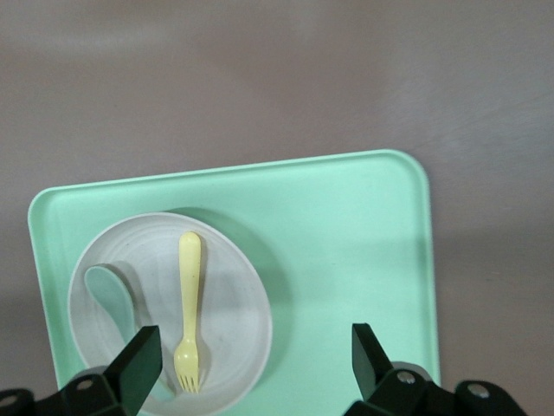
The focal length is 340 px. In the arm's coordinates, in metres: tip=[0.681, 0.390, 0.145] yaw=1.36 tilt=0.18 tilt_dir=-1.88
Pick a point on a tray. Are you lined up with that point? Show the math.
Tray: pixel (331, 230)
Going straight down, the gripper lands at: (294, 259)
Error right in the image ≈ 0.033 m
Error up in the image ≈ 0.028 m
Image right, in the arm's axes = (cos(yaw), sin(yaw)) = (cos(1.36), sin(1.36)) = (0.209, 0.978)
Image up, in the arm's axes = (-sin(yaw), cos(yaw)) = (-0.978, 0.209)
Move = error right × image right + error up × image up = 0.033 × (0.209, 0.978) + 0.028 × (-0.978, 0.209) = (-0.020, 0.038) m
Goal = tip + move = (0.681, 0.390) + (-0.020, 0.038) = (0.661, 0.428) m
Distance to move = √((-0.020)² + 0.038²) = 0.043 m
Lined up (within 0.02 m)? 0.043 ≥ 0.02, so no
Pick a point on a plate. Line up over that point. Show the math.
Plate: pixel (139, 244)
Going straight down, the gripper lands at: (294, 259)
Error right in the image ≈ -0.148 m
Error up in the image ≈ 0.012 m
Image right, in the arm's axes = (cos(yaw), sin(yaw)) = (cos(1.36), sin(1.36)) = (0.209, 0.978)
Image up, in the arm's axes = (-sin(yaw), cos(yaw)) = (-0.978, 0.209)
Move = error right × image right + error up × image up = -0.148 × (0.209, 0.978) + 0.012 × (-0.978, 0.209) = (-0.043, -0.142) m
Goal = tip + move = (0.681, 0.390) + (-0.043, -0.142) = (0.638, 0.248) m
Distance to move = √((-0.043)² + (-0.142)²) = 0.148 m
Lined up before moving (within 0.02 m)? 0.148 ≥ 0.02, so no
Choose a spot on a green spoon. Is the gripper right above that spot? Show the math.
Green spoon: pixel (105, 285)
Going straight down, the gripper lands at: (294, 259)
Error right in the image ≈ -0.179 m
Error up in the image ≈ -0.025 m
Image right, in the arm's axes = (cos(yaw), sin(yaw)) = (cos(1.36), sin(1.36)) = (0.209, 0.978)
Image up, in the arm's axes = (-sin(yaw), cos(yaw)) = (-0.978, 0.209)
Move = error right × image right + error up × image up = -0.179 × (0.209, 0.978) + (-0.025) × (-0.978, 0.209) = (-0.013, -0.180) m
Goal = tip + move = (0.681, 0.390) + (-0.013, -0.180) = (0.668, 0.210) m
Distance to move = √((-0.013)² + (-0.180)²) = 0.180 m
Lined up (within 0.02 m)? 0.180 ≥ 0.02, so no
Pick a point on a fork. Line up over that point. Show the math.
Fork: pixel (185, 357)
Going straight down, the gripper lands at: (294, 259)
Error right in the image ≈ -0.104 m
Error up in the image ≈ -0.095 m
Image right, in the arm's axes = (cos(yaw), sin(yaw)) = (cos(1.36), sin(1.36)) = (0.209, 0.978)
Image up, in the arm's axes = (-sin(yaw), cos(yaw)) = (-0.978, 0.209)
Move = error right × image right + error up × image up = -0.104 × (0.209, 0.978) + (-0.095) × (-0.978, 0.209) = (0.071, -0.122) m
Goal = tip + move = (0.681, 0.390) + (0.071, -0.122) = (0.752, 0.268) m
Distance to move = √(0.071² + (-0.122)²) = 0.141 m
Lined up before moving (within 0.02 m)? 0.141 ≥ 0.02, so no
